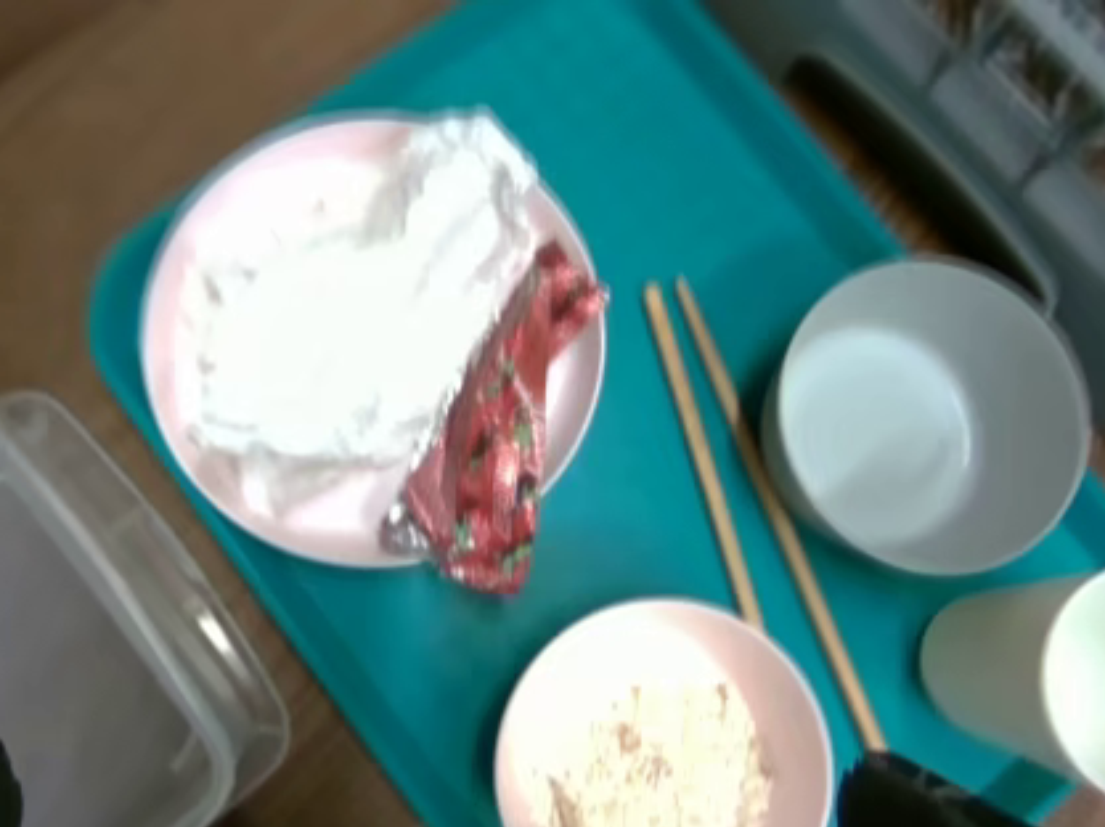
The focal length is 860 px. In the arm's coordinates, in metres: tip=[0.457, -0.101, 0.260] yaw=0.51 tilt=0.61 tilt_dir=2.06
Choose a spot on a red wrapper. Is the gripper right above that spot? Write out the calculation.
Red wrapper: pixel (473, 486)
Going straight down, the gripper lands at: (415, 662)
Error right in the image ≈ 0.020 m
Error up in the image ≈ 0.066 m
Image right, in the arm's axes = (cos(yaw), sin(yaw)) = (cos(0.51), sin(0.51)) = (0.873, 0.488)
Image up, in the arm's axes = (-sin(yaw), cos(yaw)) = (-0.488, 0.873)
Move = error right * image right + error up * image up = 0.020 * (0.873, 0.488) + 0.066 * (-0.488, 0.873) = (-0.015, 0.067) m
Goal = tip + move = (0.457, -0.101) + (-0.015, 0.067) = (0.442, -0.034) m
Length of the move = sqrt((-0.015)^2 + 0.067^2) = 0.069 m
Lined up (within 0.02 m)? 0.069 >= 0.02, so no
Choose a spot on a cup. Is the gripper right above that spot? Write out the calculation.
Cup: pixel (1103, 666)
Going straight down, the gripper lands at: (415, 662)
Error right in the image ≈ 0.222 m
Error up in the image ≈ 0.004 m
Image right, in the arm's axes = (cos(yaw), sin(yaw)) = (cos(0.51), sin(0.51)) = (0.873, 0.488)
Image up, in the arm's axes = (-sin(yaw), cos(yaw)) = (-0.488, 0.873)
Move = error right * image right + error up * image up = 0.222 * (0.873, 0.488) + 0.004 * (-0.488, 0.873) = (0.192, 0.112) m
Goal = tip + move = (0.457, -0.101) + (0.192, 0.112) = (0.649, 0.011) m
Length of the move = sqrt(0.192^2 + 0.112^2) = 0.222 m
Lined up (within 0.02 m)? 0.222 >= 0.02, so no
